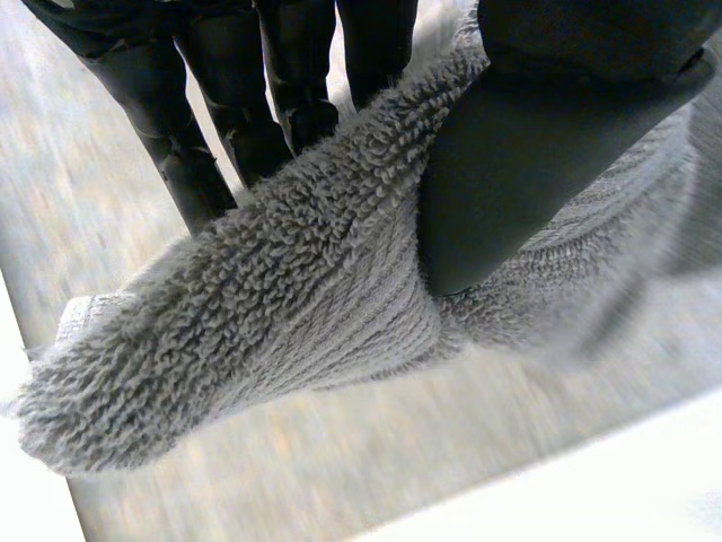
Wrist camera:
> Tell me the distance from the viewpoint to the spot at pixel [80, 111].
about 58.4 cm
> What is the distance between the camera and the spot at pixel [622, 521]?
about 40.9 cm
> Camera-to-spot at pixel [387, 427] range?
about 56.3 cm
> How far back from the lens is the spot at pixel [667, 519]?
about 38.9 cm
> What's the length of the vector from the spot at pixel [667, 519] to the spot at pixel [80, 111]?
about 80.2 cm
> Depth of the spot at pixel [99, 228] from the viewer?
about 57.1 cm
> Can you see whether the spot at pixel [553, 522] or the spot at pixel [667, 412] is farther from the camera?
the spot at pixel [667, 412]
